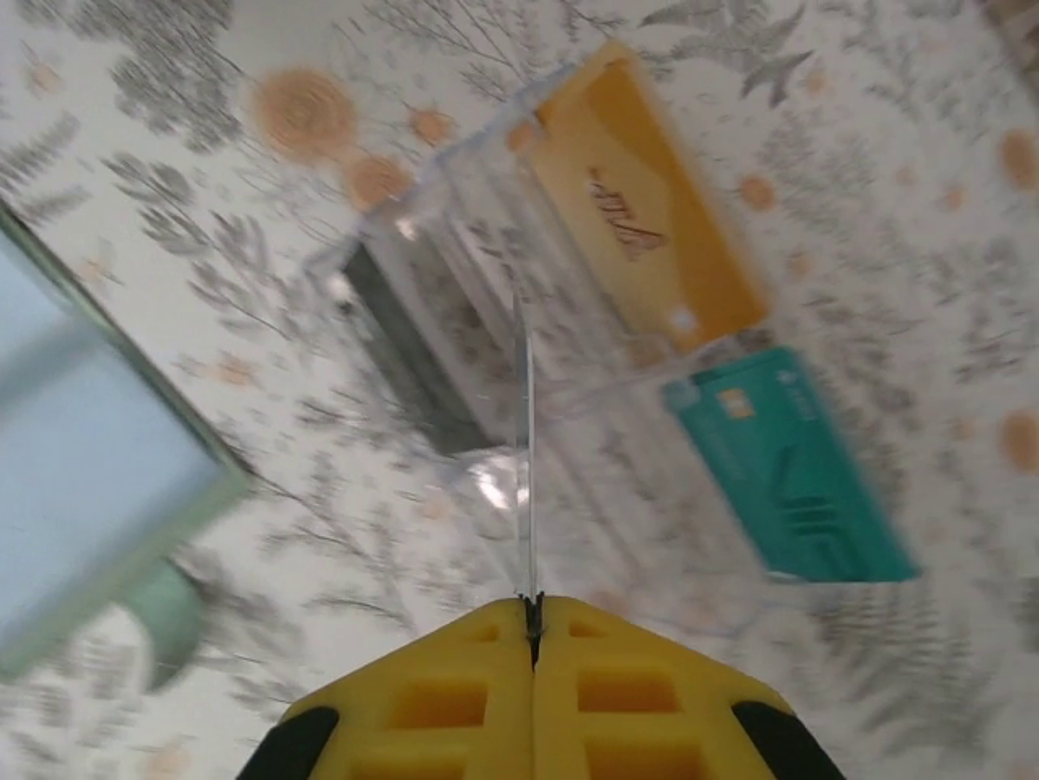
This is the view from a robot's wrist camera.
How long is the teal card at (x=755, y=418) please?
8.7 centimetres.
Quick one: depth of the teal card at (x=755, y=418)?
21.0 centimetres.
